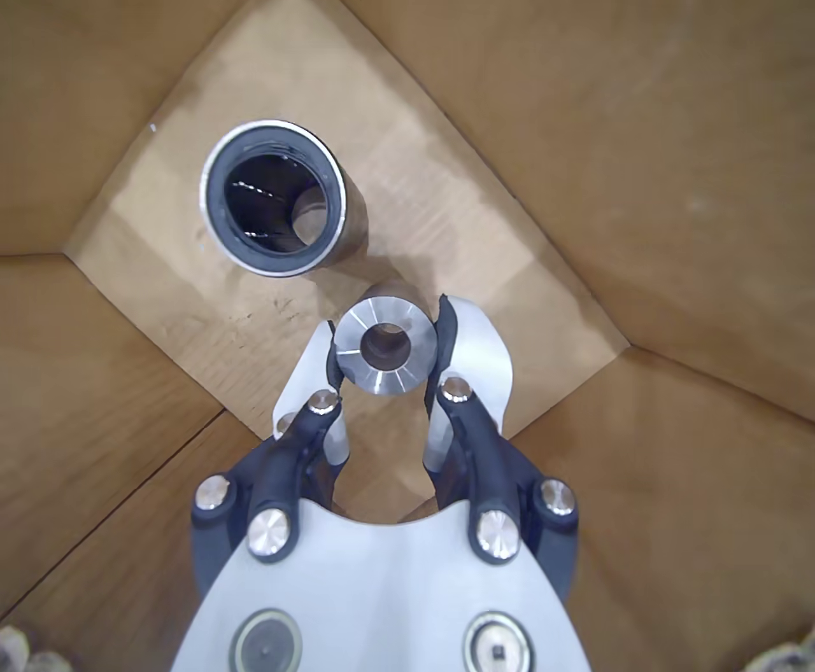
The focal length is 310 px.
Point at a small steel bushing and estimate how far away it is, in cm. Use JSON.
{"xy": [357, 366], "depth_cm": 10.5}
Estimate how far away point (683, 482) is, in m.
0.107
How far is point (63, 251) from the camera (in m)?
0.173
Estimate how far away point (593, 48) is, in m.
0.063
